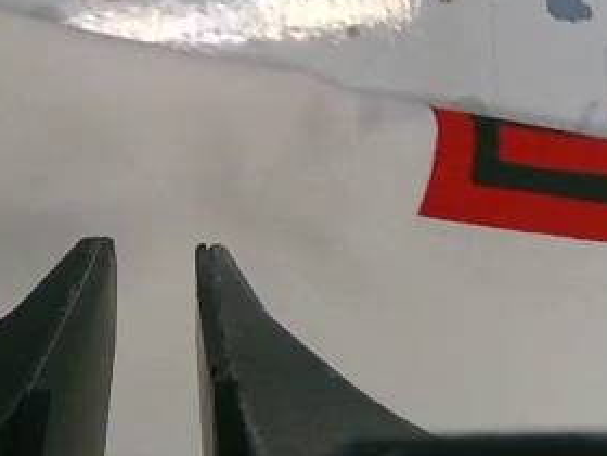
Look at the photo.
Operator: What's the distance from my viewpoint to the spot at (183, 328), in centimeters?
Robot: I'd estimate 21.3cm.
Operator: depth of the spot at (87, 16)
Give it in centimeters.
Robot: Roughly 19.0cm from the viewpoint.
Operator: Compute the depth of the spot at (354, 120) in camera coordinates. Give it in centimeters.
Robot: Depth: 21.8cm.
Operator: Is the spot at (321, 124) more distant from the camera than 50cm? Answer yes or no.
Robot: no
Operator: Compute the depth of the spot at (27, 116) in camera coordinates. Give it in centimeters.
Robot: I'd say 19.0cm.
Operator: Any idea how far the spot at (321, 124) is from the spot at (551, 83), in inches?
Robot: Around 2.6in, point to point.
